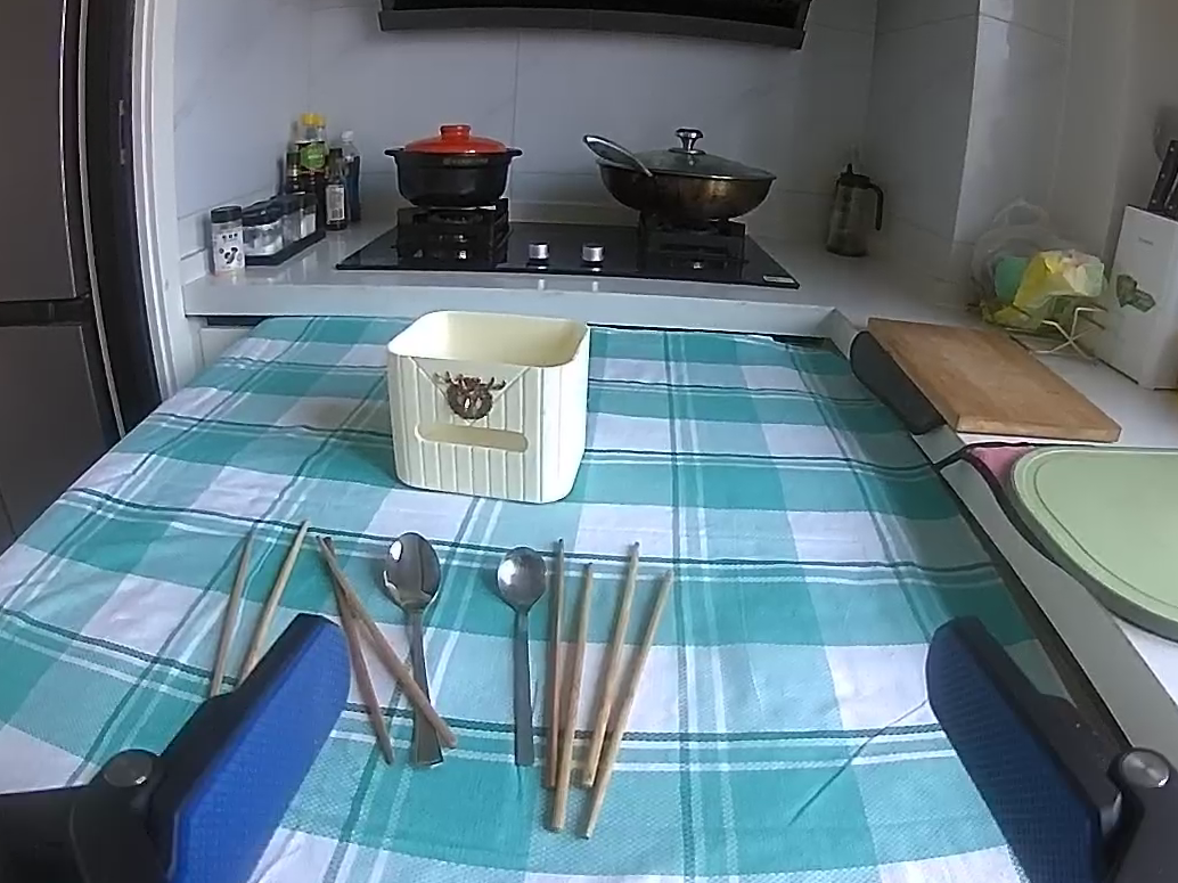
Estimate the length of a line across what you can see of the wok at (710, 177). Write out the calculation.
Actual size ≈ 29.6 cm
Endpoints: (604, 184), (771, 174)
Apparent size = √((771 − 604)² + (184 − 174)²) = 167 px
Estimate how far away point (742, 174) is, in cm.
115.7
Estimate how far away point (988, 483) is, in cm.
54.4
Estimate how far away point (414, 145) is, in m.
1.157
